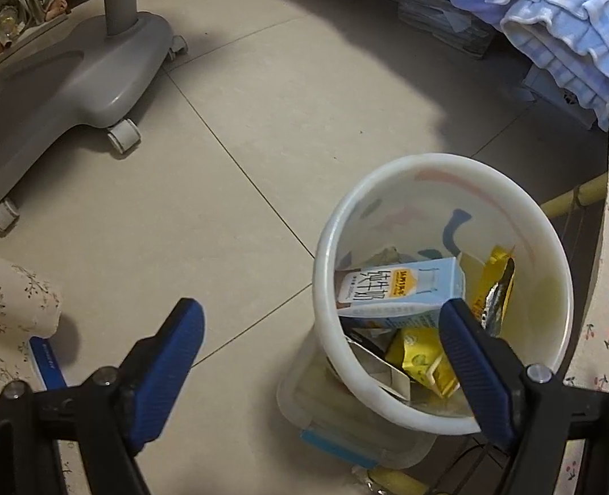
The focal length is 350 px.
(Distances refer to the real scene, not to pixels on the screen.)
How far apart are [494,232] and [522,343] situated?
0.317 ft

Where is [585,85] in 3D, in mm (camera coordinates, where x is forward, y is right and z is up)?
(379, 450, 247)

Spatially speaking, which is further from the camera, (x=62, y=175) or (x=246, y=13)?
(x=246, y=13)

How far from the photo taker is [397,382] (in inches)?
11.34

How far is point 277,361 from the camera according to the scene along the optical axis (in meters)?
0.472

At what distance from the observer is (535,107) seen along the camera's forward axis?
687 millimetres

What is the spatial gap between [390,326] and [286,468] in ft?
0.926

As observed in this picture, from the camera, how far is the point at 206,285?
1.678 ft

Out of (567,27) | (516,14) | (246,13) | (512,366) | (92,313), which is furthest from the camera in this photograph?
(246,13)

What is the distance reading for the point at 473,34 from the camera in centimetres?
69.3

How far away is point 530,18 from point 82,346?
827mm

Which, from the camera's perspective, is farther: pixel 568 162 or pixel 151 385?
pixel 568 162

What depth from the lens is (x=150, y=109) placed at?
64.8 cm

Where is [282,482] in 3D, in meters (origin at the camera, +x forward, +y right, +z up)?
(0.405, -0.033, -0.326)

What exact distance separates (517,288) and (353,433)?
0.215 metres

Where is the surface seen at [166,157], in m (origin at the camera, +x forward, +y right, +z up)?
(0.598, -0.258, 0.161)

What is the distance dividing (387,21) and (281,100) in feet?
1.443

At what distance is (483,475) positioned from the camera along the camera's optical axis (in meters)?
0.405

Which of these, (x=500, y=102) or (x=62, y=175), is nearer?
(x=62, y=175)

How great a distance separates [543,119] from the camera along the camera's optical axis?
673 millimetres

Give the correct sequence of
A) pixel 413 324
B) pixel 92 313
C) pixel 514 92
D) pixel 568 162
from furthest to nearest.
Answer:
pixel 514 92, pixel 568 162, pixel 92 313, pixel 413 324

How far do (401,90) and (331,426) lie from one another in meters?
0.654

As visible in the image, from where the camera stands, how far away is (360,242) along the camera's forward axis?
0.312m
